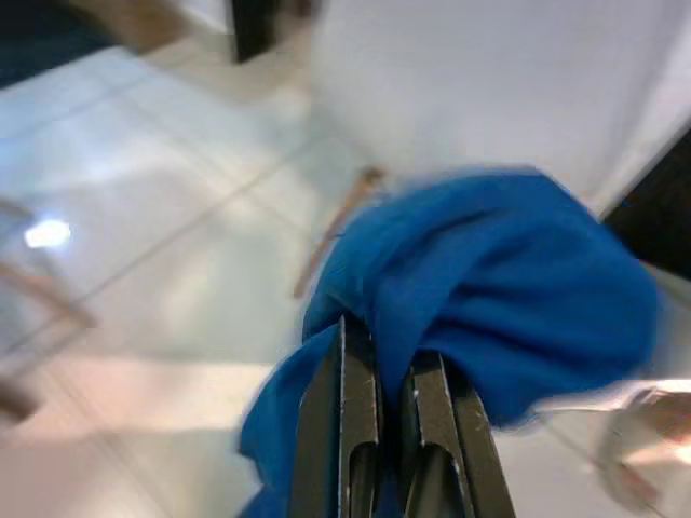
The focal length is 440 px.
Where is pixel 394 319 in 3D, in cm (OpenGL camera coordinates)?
(0.9, -1.1, -8.3)

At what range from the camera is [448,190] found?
10.5 cm

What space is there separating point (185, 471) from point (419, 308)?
33.83 inches

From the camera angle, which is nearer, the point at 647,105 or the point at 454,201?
the point at 454,201

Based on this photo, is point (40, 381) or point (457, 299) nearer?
point (457, 299)

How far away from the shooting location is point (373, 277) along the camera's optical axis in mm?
93

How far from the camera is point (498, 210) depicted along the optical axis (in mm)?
103

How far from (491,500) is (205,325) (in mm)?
934

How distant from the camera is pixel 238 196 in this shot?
1145 mm

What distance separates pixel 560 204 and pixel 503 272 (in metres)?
0.027

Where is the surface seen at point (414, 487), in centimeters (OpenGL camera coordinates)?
(1.1, -3.7, -7.1)

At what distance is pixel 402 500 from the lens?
0.244 feet

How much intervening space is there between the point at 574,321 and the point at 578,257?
1.4 centimetres

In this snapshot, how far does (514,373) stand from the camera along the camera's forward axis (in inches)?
3.56

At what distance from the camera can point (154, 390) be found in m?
0.861

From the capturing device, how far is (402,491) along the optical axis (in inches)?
2.93

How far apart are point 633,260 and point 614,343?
1.9cm

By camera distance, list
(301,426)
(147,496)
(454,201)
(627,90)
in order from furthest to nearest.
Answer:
(147,496) → (627,90) → (454,201) → (301,426)

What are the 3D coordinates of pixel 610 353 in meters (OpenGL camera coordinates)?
(0.058, -0.021, -0.096)

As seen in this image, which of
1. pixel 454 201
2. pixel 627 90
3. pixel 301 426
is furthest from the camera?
pixel 627 90

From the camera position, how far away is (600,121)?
38.8 cm

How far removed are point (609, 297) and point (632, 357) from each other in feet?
0.045

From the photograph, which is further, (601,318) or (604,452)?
(604,452)
